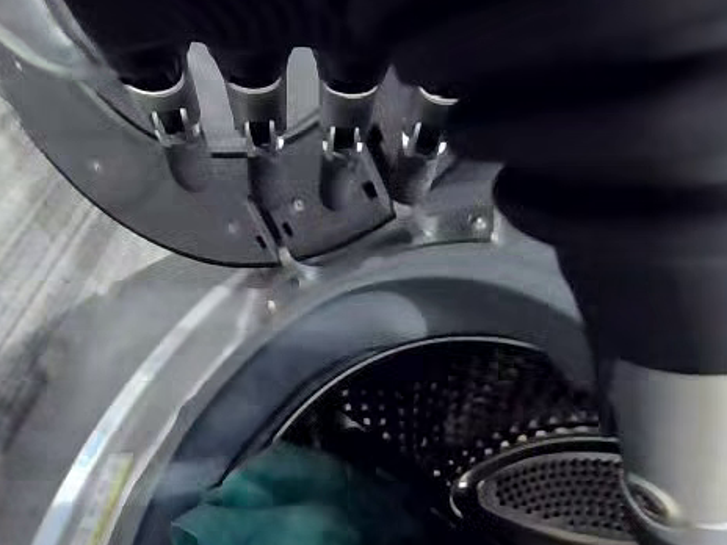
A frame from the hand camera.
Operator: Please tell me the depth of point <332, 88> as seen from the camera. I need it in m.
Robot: That's 0.14 metres.
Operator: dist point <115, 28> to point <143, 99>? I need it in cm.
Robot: roughly 5 centimetres
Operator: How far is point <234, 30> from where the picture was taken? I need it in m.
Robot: It's roughly 0.09 metres from the lens.
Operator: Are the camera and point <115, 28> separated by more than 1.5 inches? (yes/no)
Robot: yes
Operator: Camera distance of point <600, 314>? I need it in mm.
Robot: Looks like 61 millimetres.
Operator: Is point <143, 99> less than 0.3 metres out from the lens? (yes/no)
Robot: yes
